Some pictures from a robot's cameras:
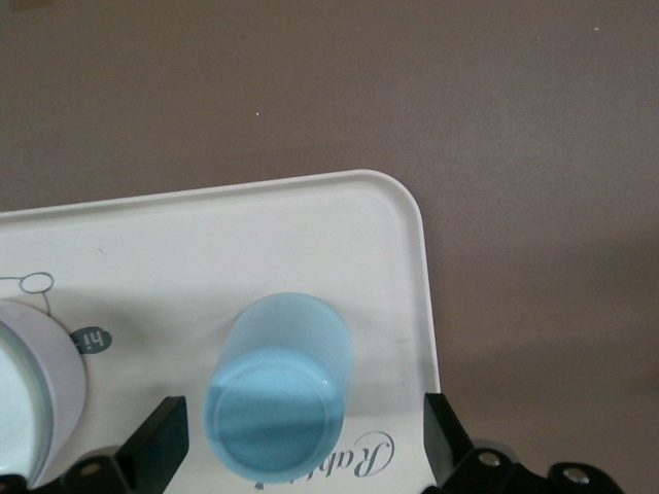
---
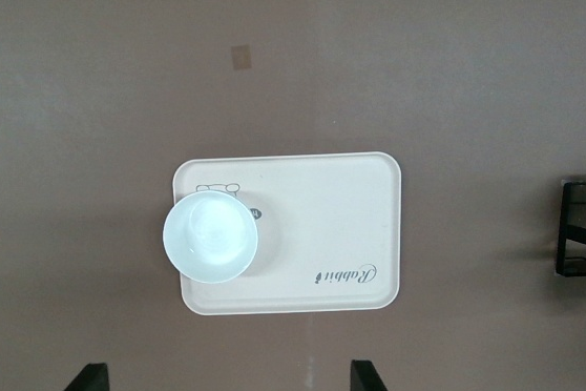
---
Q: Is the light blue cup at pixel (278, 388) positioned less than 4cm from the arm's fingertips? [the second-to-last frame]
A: Yes.
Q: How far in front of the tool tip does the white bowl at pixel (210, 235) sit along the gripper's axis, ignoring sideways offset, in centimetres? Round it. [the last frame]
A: 39
